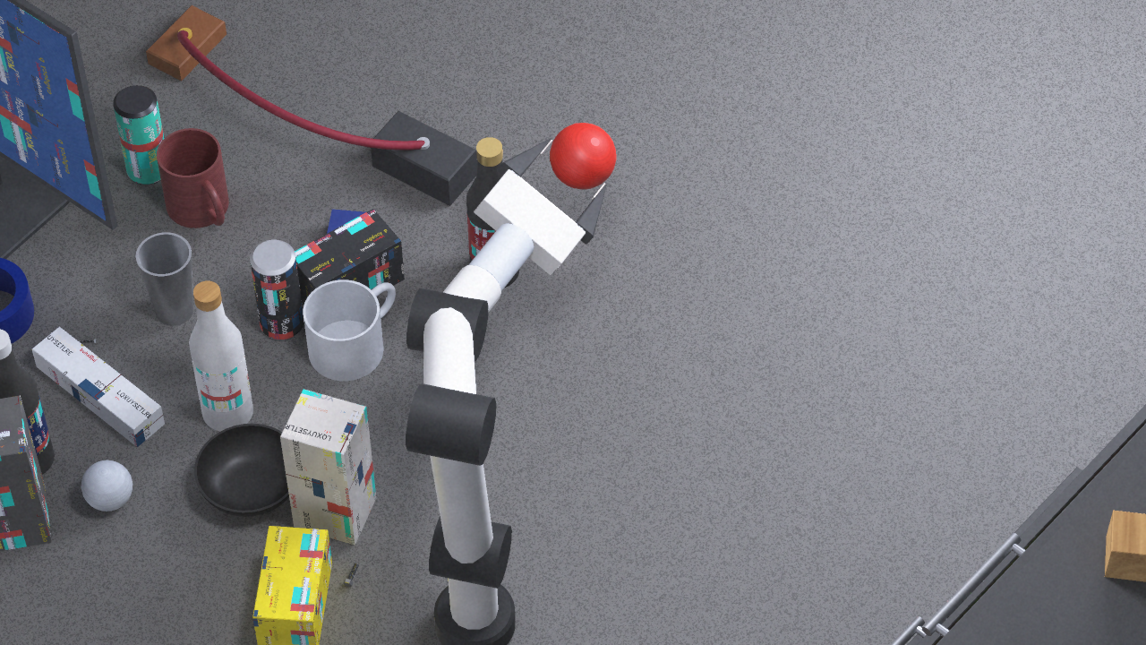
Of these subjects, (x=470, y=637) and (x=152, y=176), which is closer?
(x=470, y=637)

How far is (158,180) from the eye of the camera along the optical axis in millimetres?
3610

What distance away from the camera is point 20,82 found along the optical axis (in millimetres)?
3287

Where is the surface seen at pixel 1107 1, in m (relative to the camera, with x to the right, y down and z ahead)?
(0.698, -0.419, 3.788)

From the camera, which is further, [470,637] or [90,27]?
[90,27]

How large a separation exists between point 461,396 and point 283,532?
0.468m

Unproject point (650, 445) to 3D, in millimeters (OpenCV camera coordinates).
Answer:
(90, 143, 3375)

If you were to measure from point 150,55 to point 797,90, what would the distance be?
82.6cm

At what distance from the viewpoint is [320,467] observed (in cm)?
318.5

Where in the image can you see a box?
(329,465)

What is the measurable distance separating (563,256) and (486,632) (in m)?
0.425

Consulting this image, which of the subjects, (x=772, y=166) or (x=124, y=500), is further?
(x=772, y=166)

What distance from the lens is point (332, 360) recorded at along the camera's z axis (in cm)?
340.2

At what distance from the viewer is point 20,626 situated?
10.613 feet

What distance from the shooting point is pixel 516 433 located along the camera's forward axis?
3.387m

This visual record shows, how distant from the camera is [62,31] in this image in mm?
3132

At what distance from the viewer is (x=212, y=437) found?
333.8 centimetres

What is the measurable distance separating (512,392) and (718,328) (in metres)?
0.262
